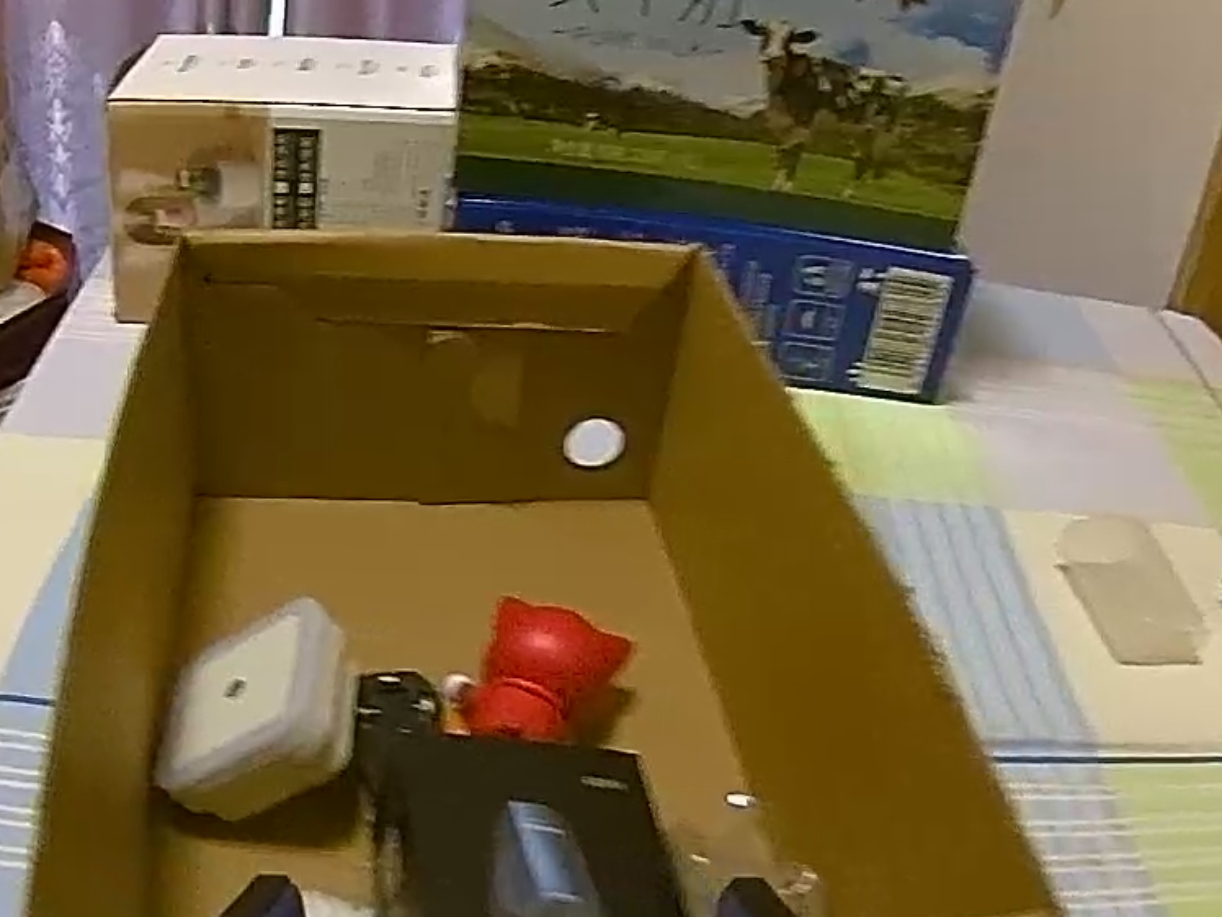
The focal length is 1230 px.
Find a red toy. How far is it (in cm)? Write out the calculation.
Position in the image: (543, 659)
Endpoints: (482, 660), (616, 697)
Size in the image = sqrt((616 - 482)^2 + (697 - 660)^2) = 139 px
Actual size: about 4.8 cm
Distance from the camera = focal length * actual size / size in the image = 1230 * 4.8 / 139 = 42.5 cm
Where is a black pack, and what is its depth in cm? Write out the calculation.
Position in the image: (468, 811)
Endpoints: (377, 849), (663, 840)
Size in the image = sqrt((663 - 377)^2 + (849 - 840)^2) = 286 px
Actual size: about 8.0 cm
Distance from the camera = focal length * actual size / size in the image = 1230 * 8.0 / 286 = 34.4 cm
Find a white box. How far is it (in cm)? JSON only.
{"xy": [289, 161], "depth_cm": 56.8}
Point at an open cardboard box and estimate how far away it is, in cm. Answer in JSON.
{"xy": [894, 716], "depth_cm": 31.2}
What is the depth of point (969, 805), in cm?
27.0
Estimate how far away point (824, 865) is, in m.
0.355
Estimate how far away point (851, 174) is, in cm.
57.4
